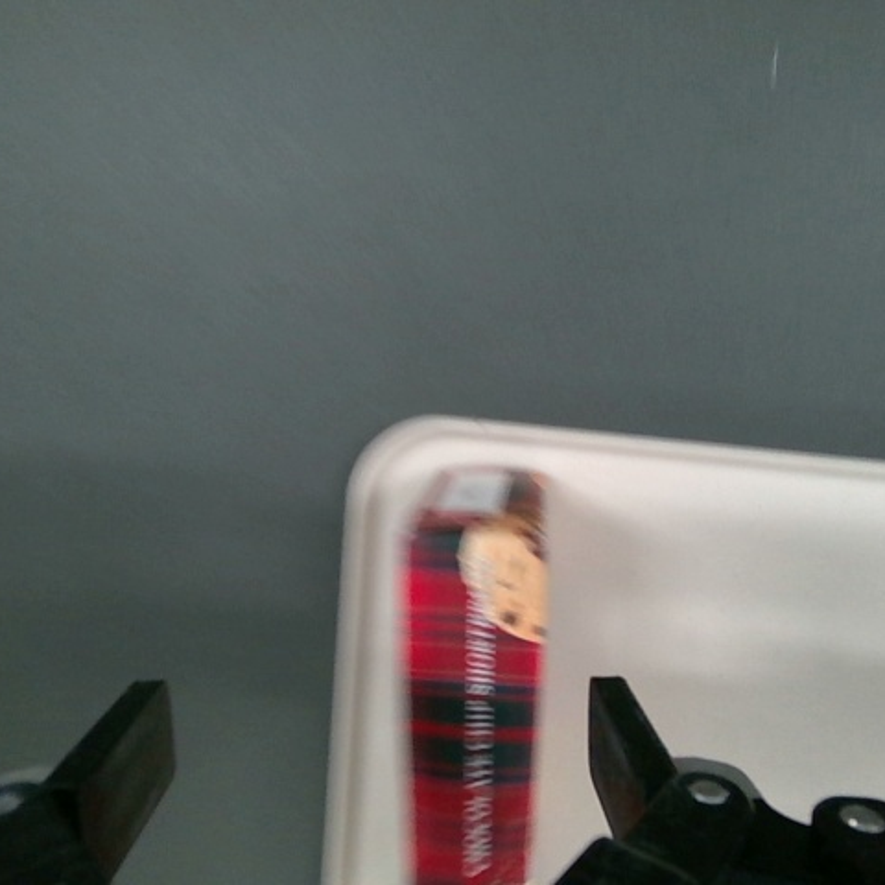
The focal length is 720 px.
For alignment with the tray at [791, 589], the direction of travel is right.
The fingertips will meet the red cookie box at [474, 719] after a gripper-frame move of 2.4 centimetres right, 1.3 centimetres down and 0.6 centimetres forward.
